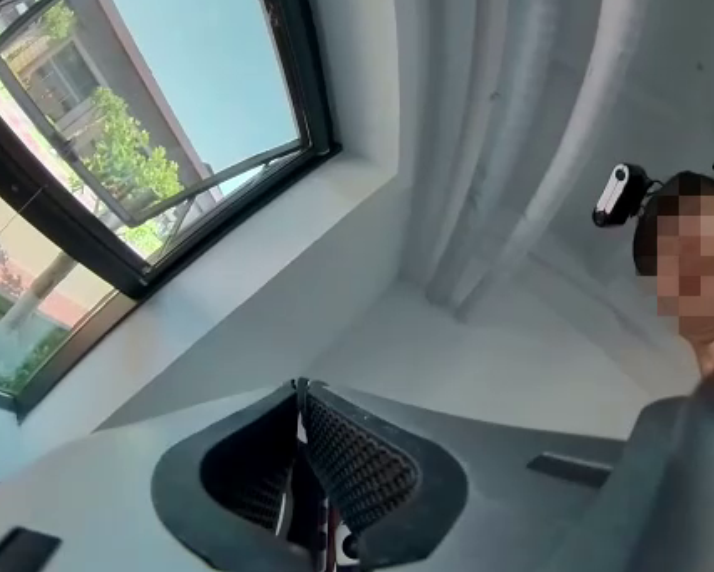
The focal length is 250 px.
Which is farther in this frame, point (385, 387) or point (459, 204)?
point (385, 387)

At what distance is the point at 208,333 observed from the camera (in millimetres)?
574

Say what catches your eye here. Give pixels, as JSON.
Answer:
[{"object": "window", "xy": [99, 91]}]

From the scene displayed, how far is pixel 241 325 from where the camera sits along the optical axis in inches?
26.34

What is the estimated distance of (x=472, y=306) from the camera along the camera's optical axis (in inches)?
49.01

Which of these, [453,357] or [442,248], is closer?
[442,248]

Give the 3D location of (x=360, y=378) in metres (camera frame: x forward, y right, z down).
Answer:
(1.476, 0.031, 0.547)

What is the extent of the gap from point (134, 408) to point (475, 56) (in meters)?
1.291

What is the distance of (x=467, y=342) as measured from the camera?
1568 millimetres

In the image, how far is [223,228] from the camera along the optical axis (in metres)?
0.716

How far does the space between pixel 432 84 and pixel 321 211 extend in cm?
49.5

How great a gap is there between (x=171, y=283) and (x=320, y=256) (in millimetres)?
474

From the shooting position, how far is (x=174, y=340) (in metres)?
0.555

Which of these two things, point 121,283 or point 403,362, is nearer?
point 121,283

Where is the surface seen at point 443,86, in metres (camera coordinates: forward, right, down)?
(0.587, 0.266, -0.539)

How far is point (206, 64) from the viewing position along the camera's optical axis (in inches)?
17.13

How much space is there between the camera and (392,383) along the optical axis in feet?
4.797

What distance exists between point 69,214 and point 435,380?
5.735ft
